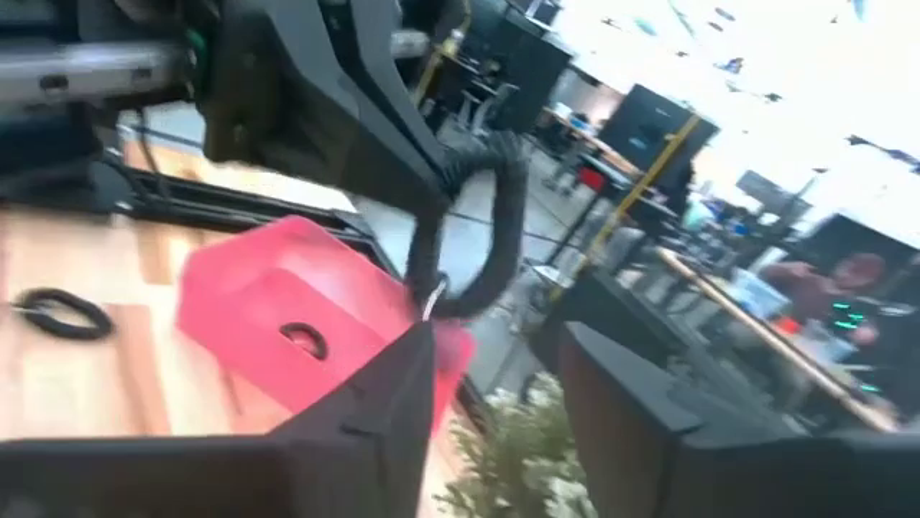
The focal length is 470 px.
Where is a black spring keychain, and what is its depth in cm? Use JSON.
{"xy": [36, 301], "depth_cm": 34.7}
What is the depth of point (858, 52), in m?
3.396
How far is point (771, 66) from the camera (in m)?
3.805
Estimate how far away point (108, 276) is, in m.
0.405
